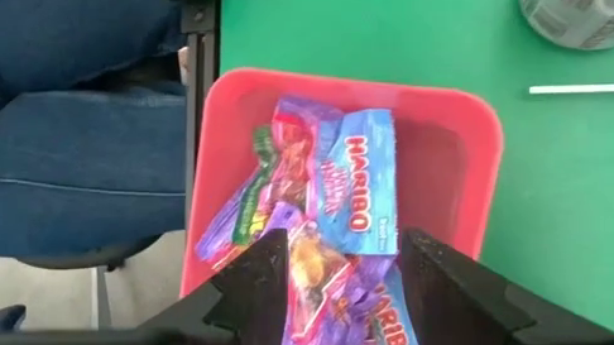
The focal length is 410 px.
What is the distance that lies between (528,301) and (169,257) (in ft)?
4.25

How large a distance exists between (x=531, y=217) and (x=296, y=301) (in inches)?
4.94

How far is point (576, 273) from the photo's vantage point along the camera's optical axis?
0.20 metres

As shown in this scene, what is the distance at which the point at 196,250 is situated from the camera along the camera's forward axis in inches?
7.80

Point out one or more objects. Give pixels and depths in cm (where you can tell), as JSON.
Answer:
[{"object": "red bin", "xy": [461, 140]}, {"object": "purple packet", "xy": [330, 286], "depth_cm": 19.3}]

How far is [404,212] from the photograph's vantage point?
226 millimetres

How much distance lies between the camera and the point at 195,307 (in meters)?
0.06

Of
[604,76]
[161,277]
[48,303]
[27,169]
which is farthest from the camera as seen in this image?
[48,303]

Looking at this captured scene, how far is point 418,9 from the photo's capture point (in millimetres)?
222

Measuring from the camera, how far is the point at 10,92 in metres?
0.50

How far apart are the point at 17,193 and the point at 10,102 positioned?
12.2 cm

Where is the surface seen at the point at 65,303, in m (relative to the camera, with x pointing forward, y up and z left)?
(1.398, -0.455, 0.837)

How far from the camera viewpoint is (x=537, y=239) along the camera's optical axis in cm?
20.5

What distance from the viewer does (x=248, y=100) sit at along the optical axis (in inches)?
7.87

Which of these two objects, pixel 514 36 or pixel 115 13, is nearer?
pixel 514 36

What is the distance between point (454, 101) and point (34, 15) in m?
0.49

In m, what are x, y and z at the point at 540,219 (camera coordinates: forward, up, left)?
(0.204, -0.024, -0.118)

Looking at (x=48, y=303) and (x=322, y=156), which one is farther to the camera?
(x=48, y=303)
